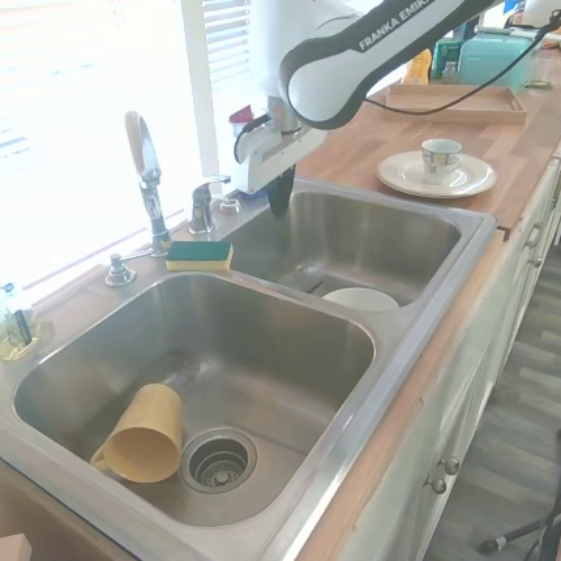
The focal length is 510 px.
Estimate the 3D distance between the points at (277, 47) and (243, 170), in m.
0.160
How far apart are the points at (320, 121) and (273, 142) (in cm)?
14.7
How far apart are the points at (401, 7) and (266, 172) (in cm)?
29.8
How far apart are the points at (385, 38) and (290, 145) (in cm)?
26.4
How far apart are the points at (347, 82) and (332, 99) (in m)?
0.024
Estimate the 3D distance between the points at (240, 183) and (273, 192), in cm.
10.4
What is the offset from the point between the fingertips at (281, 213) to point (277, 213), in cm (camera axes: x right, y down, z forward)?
-0.6, 0.1, -0.8
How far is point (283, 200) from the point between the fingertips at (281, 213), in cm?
3.7
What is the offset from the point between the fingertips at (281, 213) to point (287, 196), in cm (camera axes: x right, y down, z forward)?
1.1, -2.4, -2.7
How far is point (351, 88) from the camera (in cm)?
54.4
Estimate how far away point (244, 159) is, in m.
0.688
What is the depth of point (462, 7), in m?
0.478
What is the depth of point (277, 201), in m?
0.819
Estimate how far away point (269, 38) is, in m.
0.622
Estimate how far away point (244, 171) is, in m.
0.697
